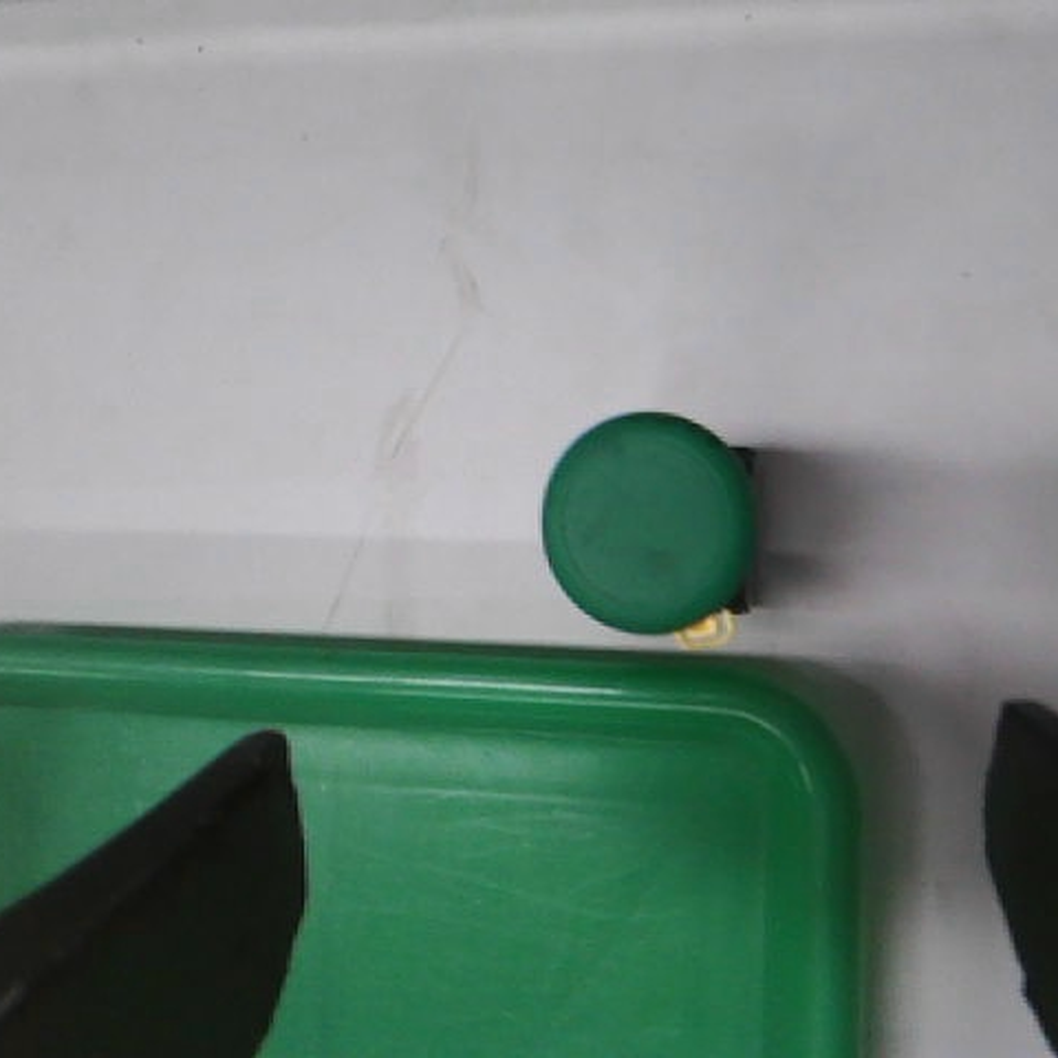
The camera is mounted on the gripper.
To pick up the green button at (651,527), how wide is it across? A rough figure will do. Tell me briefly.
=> 4 centimetres or so.
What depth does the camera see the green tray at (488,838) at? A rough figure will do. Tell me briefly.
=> About 27 centimetres from the camera.
